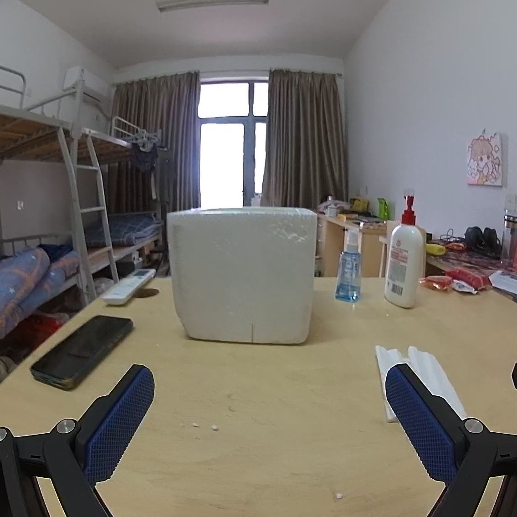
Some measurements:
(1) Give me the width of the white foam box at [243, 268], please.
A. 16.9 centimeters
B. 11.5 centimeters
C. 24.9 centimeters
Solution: A
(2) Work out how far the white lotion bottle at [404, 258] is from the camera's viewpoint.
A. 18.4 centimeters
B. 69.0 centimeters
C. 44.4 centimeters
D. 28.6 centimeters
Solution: C
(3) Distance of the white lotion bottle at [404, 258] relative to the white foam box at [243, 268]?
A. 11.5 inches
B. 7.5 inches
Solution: A
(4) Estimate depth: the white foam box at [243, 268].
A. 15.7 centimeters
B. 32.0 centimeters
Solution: B
